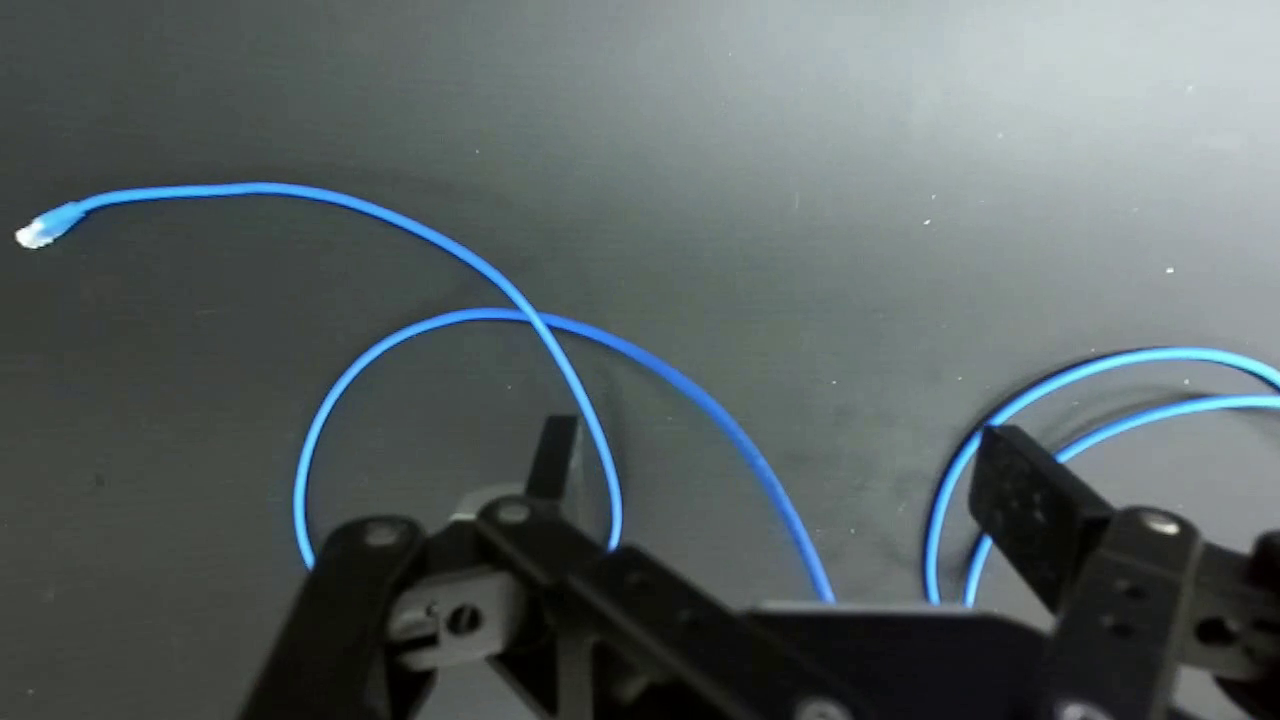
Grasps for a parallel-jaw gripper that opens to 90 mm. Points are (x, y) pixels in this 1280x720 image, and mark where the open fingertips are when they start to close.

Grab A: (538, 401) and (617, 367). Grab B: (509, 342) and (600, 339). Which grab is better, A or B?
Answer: A

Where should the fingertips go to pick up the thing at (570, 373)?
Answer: [[530, 346], [569, 320]]

